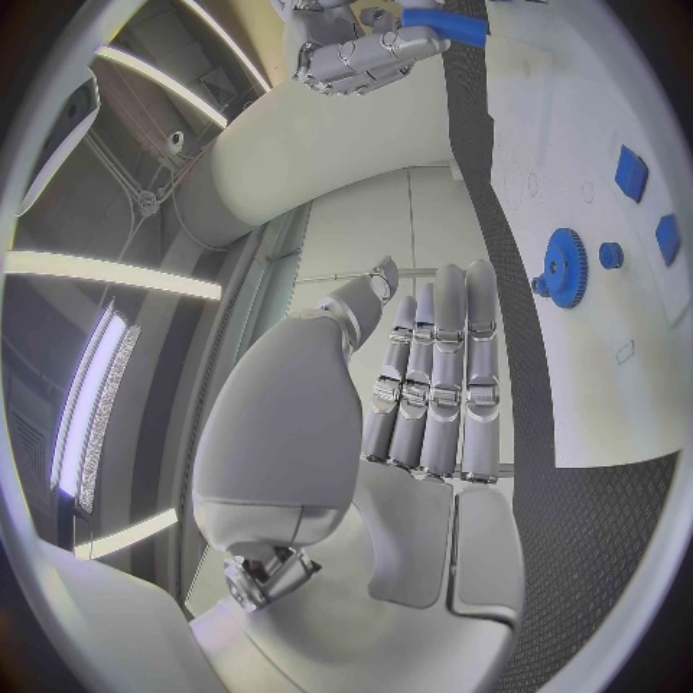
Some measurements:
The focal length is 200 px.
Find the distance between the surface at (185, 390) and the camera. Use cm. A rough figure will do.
131cm

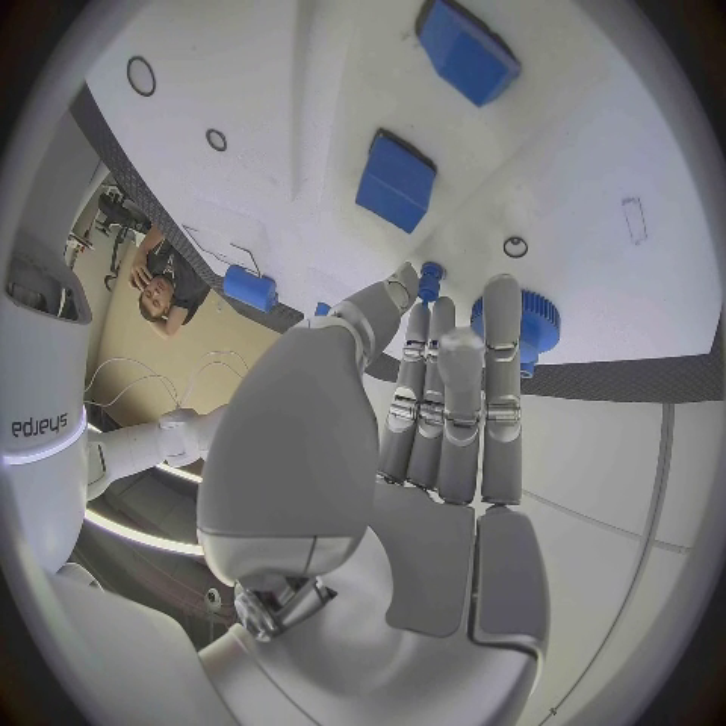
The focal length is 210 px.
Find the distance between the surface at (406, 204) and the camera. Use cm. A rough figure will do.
5cm

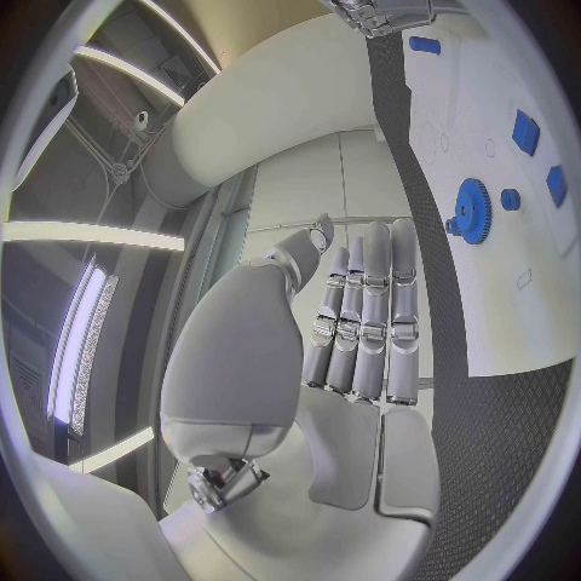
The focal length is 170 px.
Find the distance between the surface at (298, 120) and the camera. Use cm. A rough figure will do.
104cm

